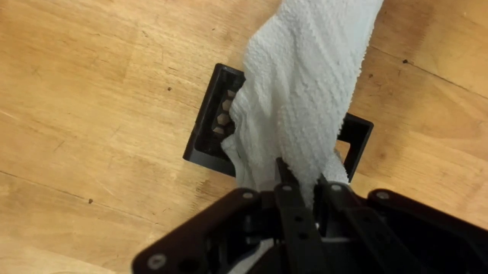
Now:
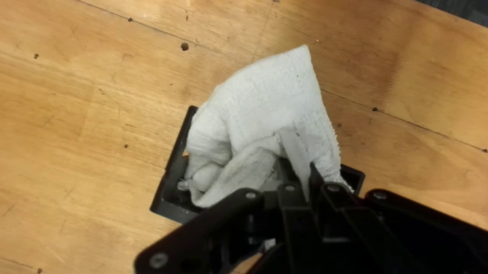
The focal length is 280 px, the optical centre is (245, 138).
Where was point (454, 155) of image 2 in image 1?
[472, 107]
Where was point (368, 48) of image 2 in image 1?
[404, 0]
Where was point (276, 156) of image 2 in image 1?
moved
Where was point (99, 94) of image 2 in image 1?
[142, 36]
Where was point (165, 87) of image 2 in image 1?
[207, 31]
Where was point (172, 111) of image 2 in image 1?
[213, 56]
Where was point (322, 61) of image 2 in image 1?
hidden
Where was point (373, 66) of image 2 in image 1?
[407, 19]
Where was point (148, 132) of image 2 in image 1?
[190, 76]
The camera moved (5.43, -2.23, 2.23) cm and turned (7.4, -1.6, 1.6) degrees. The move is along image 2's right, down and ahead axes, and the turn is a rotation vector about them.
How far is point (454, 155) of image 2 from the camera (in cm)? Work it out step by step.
Same point in image 1: (472, 107)
Lens distortion: small
Corrected for the turn = (472, 107) rotated by (-7.4, 1.6, -1.6) degrees = (483, 136)
Disparity in x = 483 - 454 = 29 px
Pixels from centre = 483 - 245 = 238 px
Depth = (focal length * move right - pixels from centre * move ahead) / disparity = (280 * 5.43 - 238 * 2.23) / 29 = (1520.4 - 530.74) / 29 = 989.66 / 29 = 34.1 cm
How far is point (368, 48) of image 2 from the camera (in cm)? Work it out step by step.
Same point in image 1: (404, 0)
Lens distortion: small
Corrected for the turn = (404, 0) rotated by (-7.4, 1.6, -1.6) degrees = (402, 37)
Disparity in x = 402 - 368 = 34 px
Pixels from centre = 402 - 245 = 157 px
Depth = (focal length * move right - pixels from centre * move ahead) / disparity = (280 * 5.43 - 157 * 2.23) / 34 = (1520.4 - 350.11) / 34 = 1170.29 / 34 = 34.4 cm
